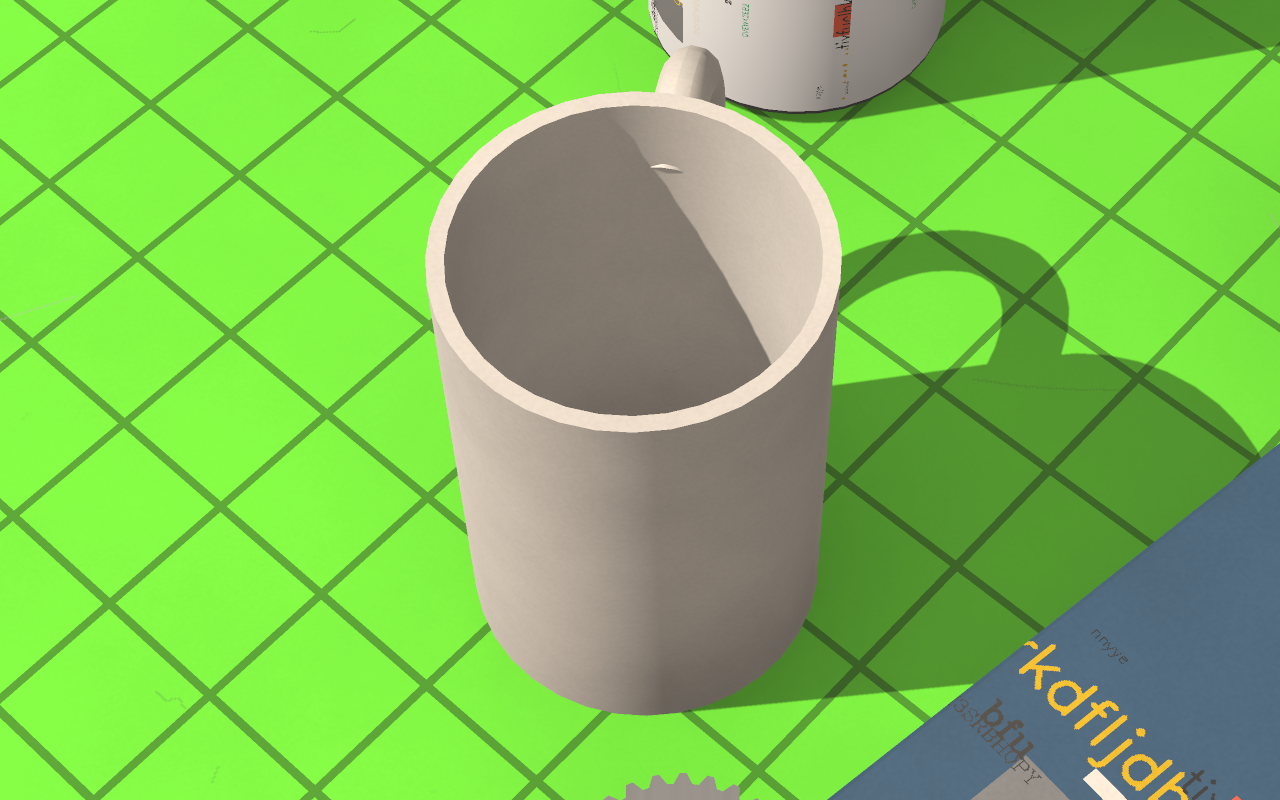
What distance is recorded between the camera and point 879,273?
529 mm

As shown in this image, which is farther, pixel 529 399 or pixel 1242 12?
pixel 1242 12

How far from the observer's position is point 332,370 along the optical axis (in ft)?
1.70

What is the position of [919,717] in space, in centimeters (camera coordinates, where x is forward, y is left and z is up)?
(47.5, -5.2, -6.0)

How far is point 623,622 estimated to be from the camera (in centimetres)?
44.5

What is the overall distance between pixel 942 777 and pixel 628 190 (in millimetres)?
126

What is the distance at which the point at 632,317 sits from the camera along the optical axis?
1.566 ft

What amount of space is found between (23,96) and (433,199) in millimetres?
97

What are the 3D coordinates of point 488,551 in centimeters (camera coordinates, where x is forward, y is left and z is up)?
(45.2, 2.7, -2.7)

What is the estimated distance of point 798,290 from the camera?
0.44m

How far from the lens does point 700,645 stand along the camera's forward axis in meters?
0.46

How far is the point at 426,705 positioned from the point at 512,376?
6.5cm

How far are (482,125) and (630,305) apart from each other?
0.10 m

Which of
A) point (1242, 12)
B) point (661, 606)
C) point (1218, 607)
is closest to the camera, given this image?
point (1218, 607)

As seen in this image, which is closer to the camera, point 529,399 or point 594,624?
point 529,399

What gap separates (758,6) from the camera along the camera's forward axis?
0.52 metres

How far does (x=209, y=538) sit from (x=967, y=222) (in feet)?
0.56

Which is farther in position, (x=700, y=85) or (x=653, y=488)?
(x=700, y=85)

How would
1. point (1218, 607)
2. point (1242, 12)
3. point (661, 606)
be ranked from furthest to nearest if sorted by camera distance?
point (1242, 12) → point (661, 606) → point (1218, 607)

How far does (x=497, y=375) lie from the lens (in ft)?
1.30

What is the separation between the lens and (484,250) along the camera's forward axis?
434 millimetres

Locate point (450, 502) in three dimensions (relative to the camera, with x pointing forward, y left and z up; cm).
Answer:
(50.2, 3.8, -2.0)

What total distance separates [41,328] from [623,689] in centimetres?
15.1
